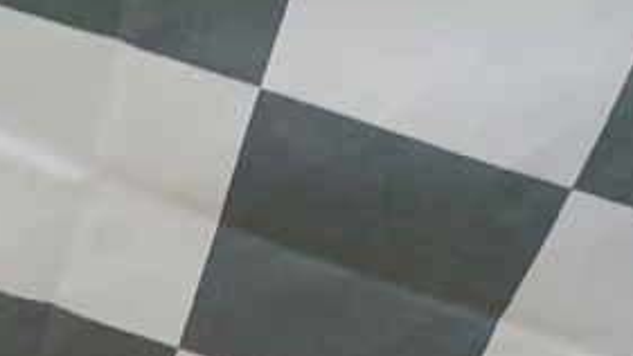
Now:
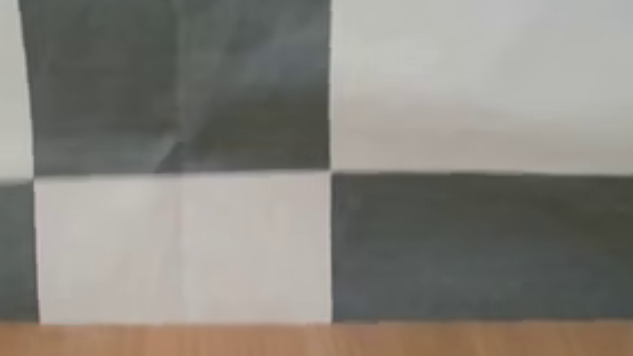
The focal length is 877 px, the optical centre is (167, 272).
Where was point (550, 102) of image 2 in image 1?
out of view
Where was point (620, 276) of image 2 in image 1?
out of view
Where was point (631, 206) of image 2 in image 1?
out of view
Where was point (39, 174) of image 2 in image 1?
out of view
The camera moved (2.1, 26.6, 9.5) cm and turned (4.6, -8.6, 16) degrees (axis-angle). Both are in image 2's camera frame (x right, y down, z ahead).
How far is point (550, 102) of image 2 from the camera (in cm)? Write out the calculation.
Same point in image 1: out of view, so can't triangulate
Depth ≈ 41.2 cm
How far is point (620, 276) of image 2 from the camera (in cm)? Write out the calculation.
Same point in image 1: out of view, so can't triangulate
Depth ≈ 44.1 cm
